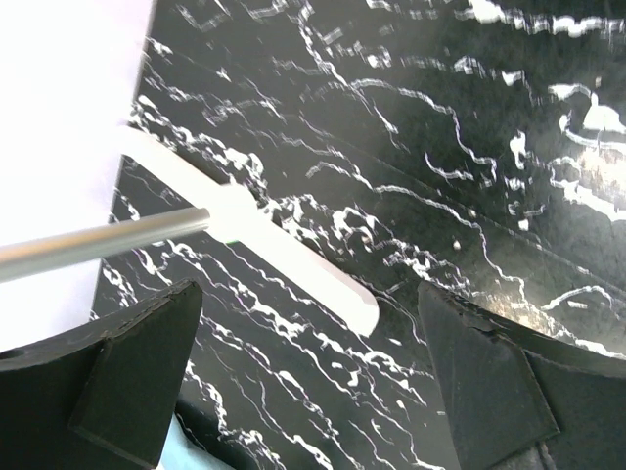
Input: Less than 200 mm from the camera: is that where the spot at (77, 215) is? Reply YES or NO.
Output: NO
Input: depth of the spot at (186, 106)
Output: 422 mm
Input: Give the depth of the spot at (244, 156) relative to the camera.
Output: 392 mm
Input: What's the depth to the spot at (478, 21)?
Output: 266 mm
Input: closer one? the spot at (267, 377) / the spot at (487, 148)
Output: The spot at (487, 148)
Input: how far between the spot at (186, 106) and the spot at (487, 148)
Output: 317 mm
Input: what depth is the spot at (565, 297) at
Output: 264 mm
